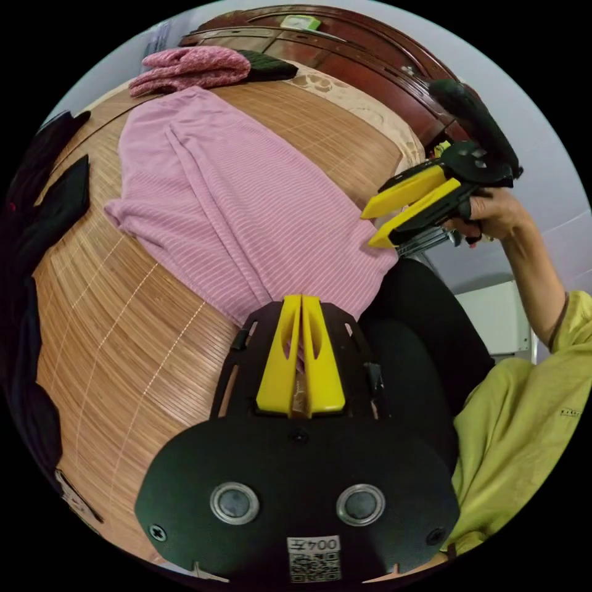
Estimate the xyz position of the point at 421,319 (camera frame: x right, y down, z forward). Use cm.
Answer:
(25.1, 3.6, 30.0)

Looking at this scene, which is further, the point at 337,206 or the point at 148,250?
the point at 337,206

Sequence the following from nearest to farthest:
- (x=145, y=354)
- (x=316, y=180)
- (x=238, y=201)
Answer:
(x=145, y=354), (x=238, y=201), (x=316, y=180)

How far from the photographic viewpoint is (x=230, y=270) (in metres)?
0.20

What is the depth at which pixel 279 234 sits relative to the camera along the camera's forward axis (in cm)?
22.2

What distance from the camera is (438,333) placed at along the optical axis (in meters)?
0.28

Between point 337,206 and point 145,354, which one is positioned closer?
point 145,354

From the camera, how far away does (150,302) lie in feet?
0.57

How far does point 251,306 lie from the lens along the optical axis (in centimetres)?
20.2

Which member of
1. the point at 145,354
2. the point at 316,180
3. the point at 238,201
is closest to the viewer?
the point at 145,354

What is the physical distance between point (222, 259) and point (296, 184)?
0.18 metres

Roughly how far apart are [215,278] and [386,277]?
13.28 inches

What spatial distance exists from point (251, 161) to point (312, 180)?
115 mm

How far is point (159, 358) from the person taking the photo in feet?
0.54

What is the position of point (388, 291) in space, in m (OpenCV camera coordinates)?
(0.194, -0.023, 0.339)

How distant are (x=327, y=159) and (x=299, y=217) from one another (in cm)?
24.9

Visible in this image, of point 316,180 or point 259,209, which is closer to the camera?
point 259,209

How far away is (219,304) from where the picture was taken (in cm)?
19.5

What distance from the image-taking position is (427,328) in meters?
0.29

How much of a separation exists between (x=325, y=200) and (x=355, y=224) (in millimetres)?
67

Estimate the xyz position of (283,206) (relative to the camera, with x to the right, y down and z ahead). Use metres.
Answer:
(-0.020, -0.141, 0.237)

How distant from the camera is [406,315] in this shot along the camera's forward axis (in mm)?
311

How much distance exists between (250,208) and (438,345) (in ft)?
1.37
